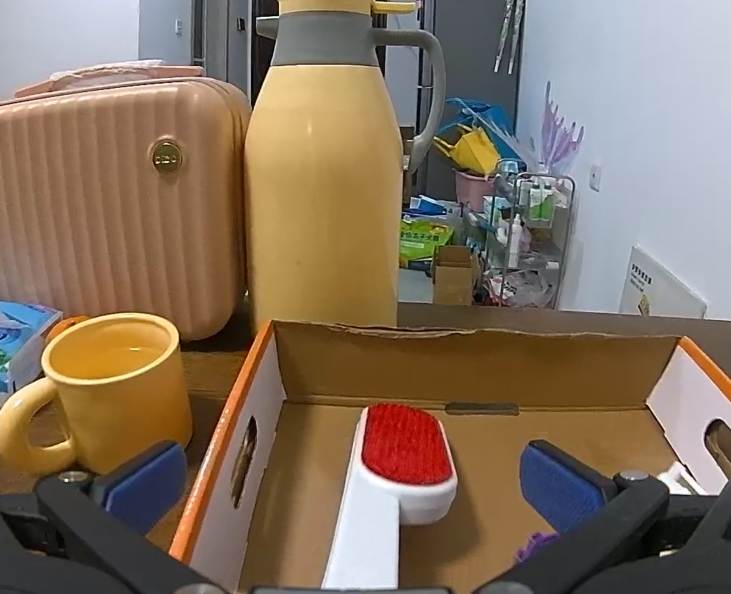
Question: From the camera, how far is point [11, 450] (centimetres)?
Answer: 25.6 centimetres

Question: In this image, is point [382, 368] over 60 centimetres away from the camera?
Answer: no

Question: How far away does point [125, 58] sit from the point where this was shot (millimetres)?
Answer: 2258 millimetres

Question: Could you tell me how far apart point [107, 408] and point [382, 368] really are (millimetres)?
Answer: 194 millimetres

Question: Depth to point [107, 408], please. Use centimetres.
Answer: 28.3 centimetres

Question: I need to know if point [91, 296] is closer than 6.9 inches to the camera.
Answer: no

